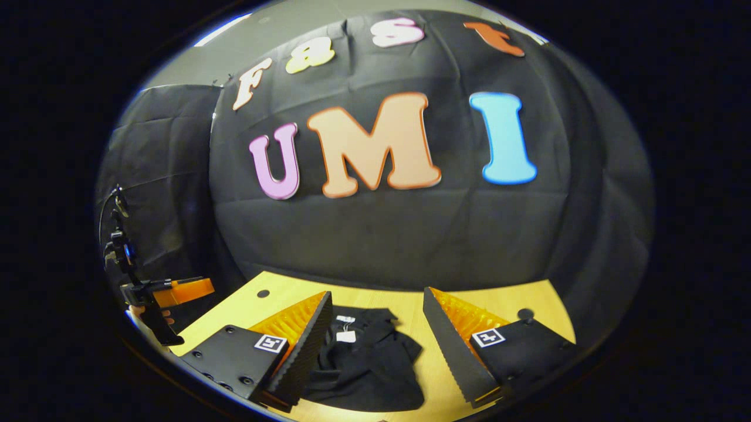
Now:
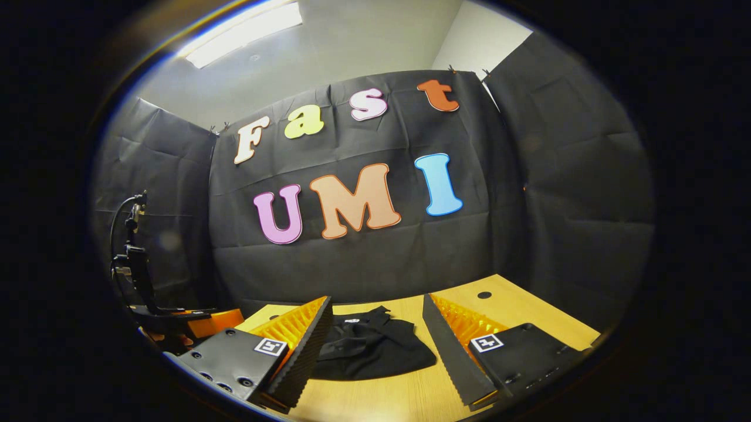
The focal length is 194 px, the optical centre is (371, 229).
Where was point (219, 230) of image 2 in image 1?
[219, 184]
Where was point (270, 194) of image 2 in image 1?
[265, 138]
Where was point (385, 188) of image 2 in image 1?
[421, 129]
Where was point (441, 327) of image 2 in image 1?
on the gripper
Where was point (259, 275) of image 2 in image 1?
[256, 237]
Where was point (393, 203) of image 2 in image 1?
[432, 153]
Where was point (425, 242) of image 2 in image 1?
[471, 218]
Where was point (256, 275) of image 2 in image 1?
[253, 236]
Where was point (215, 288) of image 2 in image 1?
[214, 249]
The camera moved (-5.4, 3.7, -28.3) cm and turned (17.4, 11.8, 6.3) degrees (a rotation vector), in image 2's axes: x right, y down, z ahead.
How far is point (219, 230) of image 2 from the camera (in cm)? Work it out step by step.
Same point in image 1: (219, 184)
Lens distortion: too large to triangulate
Depth by eye ≈ 90.7 cm
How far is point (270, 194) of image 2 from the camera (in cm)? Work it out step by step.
Same point in image 1: (265, 138)
Lens distortion: too large to triangulate
Depth by eye ≈ 85.8 cm
